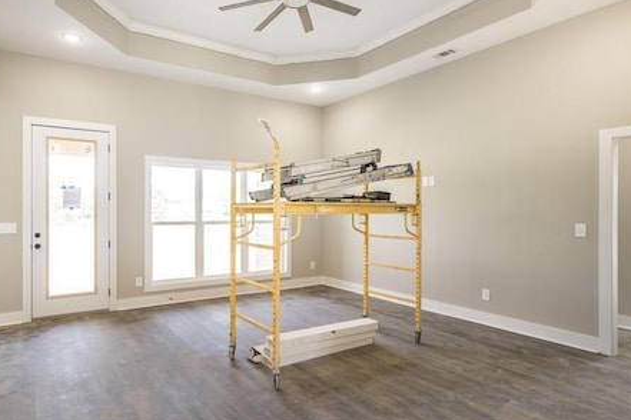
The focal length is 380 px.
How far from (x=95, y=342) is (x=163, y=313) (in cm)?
115

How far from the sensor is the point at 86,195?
4595mm

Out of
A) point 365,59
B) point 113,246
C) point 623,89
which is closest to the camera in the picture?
point 623,89

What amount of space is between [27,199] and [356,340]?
415 centimetres

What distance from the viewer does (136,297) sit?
4.93 meters

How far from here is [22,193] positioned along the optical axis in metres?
4.11

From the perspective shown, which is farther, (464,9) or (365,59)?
(365,59)

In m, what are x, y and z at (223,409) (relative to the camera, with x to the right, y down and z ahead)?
(-0.65, 1.38, 2.57)

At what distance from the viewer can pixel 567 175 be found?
433 cm

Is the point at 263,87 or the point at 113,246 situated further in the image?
the point at 263,87

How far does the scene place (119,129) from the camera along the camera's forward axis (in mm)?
4834

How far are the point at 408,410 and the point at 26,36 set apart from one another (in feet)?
16.7

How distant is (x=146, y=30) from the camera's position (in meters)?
4.51

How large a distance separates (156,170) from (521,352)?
15.9ft

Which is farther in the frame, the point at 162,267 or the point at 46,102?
the point at 162,267

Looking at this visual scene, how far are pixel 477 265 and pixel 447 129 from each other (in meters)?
1.79

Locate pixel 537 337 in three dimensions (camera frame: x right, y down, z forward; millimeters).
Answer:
(2293, 1355, 4441)

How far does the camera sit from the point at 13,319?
4037 mm

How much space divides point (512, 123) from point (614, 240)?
1.55m

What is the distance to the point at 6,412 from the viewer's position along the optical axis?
7.60ft

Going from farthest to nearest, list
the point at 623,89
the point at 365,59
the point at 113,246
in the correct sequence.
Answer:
the point at 365,59
the point at 113,246
the point at 623,89

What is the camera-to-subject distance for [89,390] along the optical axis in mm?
2675

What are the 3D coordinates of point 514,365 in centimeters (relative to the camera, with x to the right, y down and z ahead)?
(171, 137, 367)
